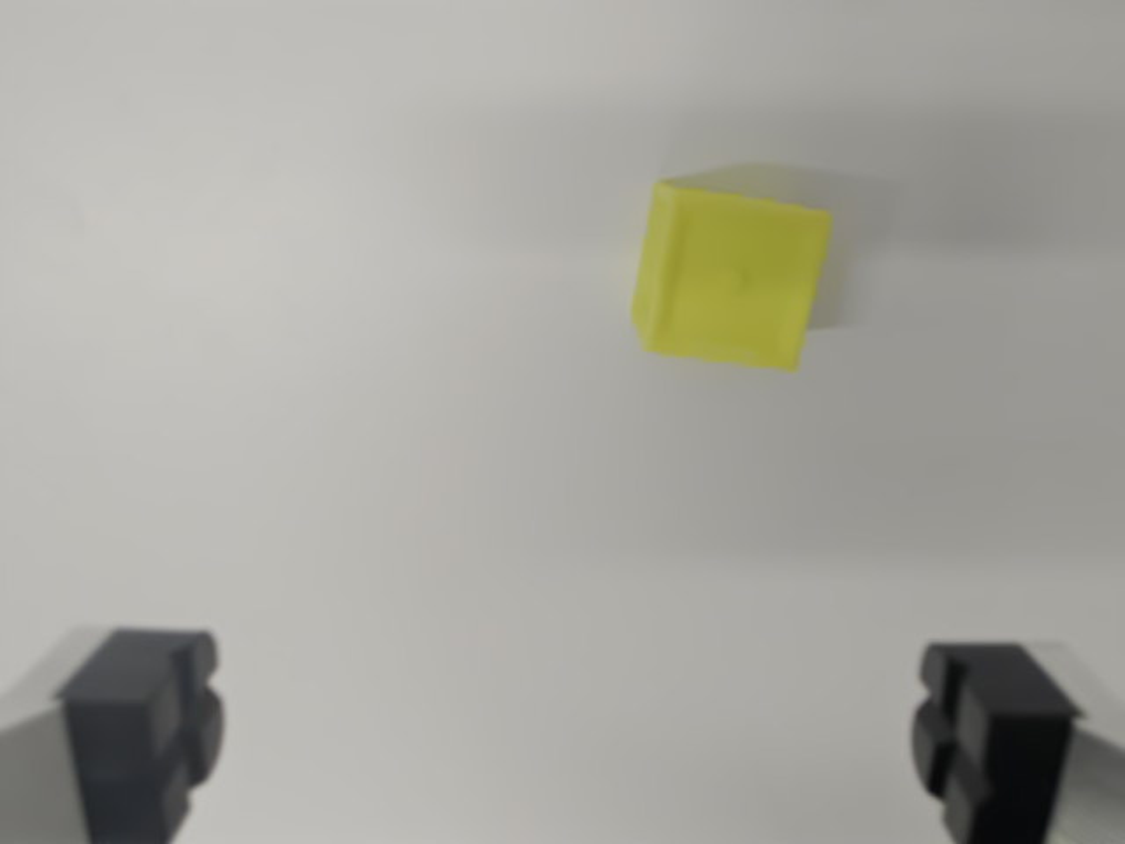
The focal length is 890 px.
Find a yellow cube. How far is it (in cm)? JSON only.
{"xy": [732, 262], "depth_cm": 30.0}
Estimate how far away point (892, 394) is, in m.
0.370
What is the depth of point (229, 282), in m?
0.349
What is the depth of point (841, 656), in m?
0.407
